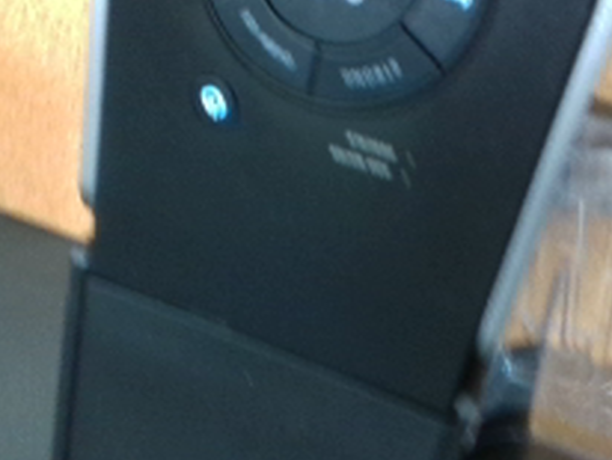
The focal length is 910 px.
[request] Is the spot at <283, 405> at less than 60 centimetres from the camera?
[reply] Yes.
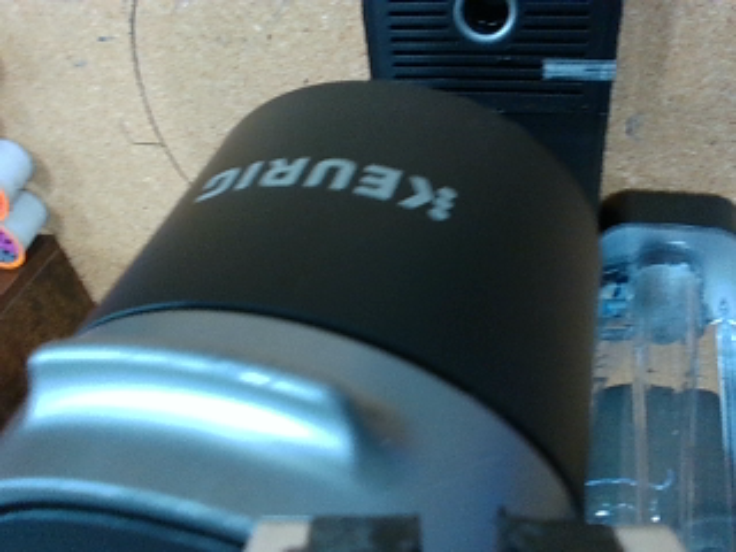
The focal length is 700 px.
[request] Is the spot at <102, 26> at less than 65 centimetres from the camera?
[reply] Yes.
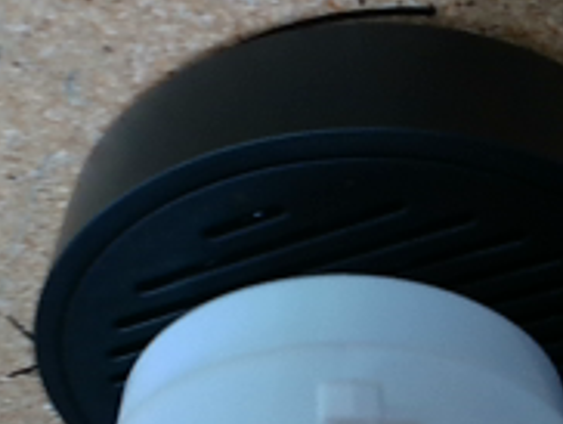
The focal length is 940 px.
[request] Is the spot at <552, 72> at less than 30 centimetres from the camera?
[reply] Yes.
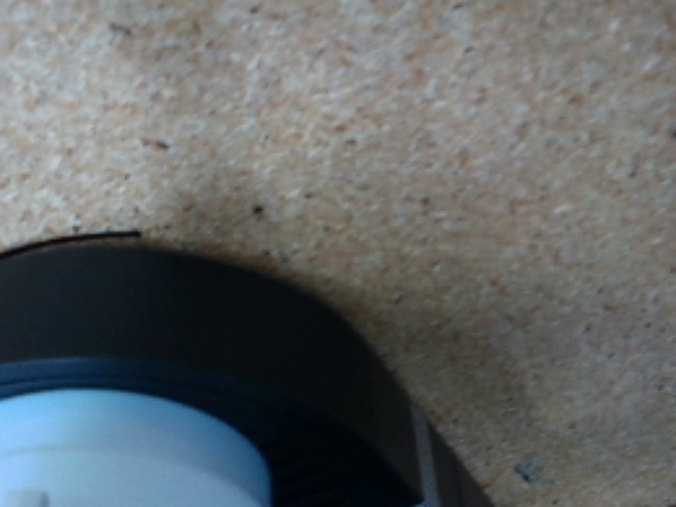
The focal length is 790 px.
[request] Is the spot at <378, 32> at less than 7 centimetres from the camera?
[reply] No.
